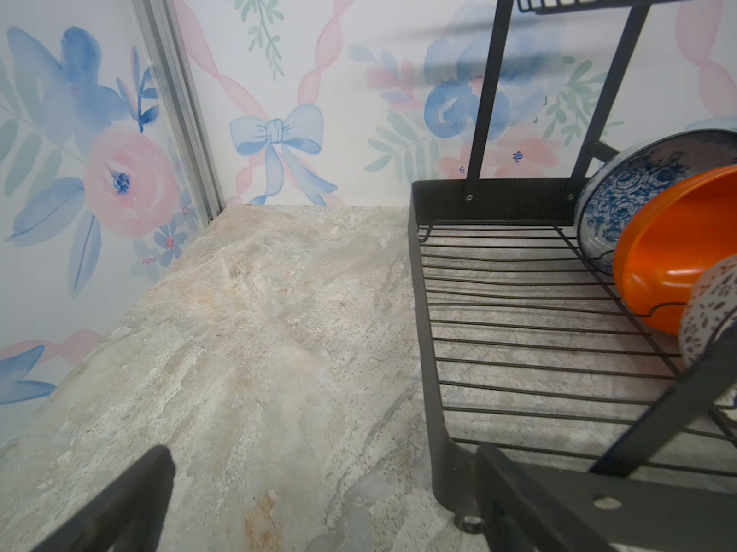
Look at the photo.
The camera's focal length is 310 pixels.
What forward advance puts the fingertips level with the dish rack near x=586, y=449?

59 mm in the pointing direction.

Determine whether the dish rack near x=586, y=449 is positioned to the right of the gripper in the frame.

Yes

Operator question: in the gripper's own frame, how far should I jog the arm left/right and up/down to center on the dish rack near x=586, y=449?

The gripper should go 158 mm right and 76 mm down.

